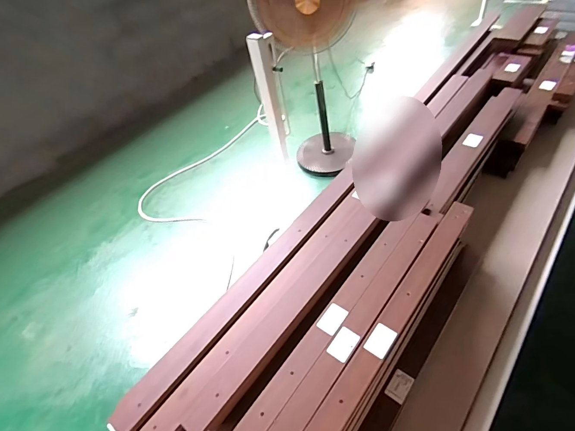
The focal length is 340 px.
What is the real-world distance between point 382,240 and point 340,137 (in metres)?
1.655

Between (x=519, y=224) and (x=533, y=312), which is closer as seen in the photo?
(x=533, y=312)

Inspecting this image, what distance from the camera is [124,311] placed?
173.4 centimetres

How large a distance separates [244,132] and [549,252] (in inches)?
89.97

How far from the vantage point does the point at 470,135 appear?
1.099 meters

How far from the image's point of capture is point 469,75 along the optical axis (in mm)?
1437

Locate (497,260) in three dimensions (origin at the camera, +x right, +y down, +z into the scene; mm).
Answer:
(602, 129, 940)

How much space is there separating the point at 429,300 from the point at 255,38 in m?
0.901

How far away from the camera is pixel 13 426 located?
138.7 centimetres

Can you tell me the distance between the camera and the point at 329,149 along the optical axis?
7.585 feet

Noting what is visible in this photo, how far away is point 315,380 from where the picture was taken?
2.057 ft

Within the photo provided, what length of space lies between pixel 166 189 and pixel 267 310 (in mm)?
1816

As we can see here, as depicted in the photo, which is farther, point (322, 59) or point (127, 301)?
point (322, 59)

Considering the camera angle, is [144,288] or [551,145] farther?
[144,288]

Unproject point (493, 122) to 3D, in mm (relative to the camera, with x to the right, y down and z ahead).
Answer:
(708, -318, 1125)

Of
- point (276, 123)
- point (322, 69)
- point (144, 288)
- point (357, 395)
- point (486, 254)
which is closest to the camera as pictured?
point (357, 395)

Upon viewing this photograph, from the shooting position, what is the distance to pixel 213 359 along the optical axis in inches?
29.27

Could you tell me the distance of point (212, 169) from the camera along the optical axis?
2.505m

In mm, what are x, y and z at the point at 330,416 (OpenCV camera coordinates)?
(76, 353, 590)

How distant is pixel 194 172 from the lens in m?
2.507

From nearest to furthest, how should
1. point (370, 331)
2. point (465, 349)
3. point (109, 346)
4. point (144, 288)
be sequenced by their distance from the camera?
point (370, 331)
point (465, 349)
point (109, 346)
point (144, 288)

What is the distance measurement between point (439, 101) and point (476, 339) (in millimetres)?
901

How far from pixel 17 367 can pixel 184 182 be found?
4.392 feet
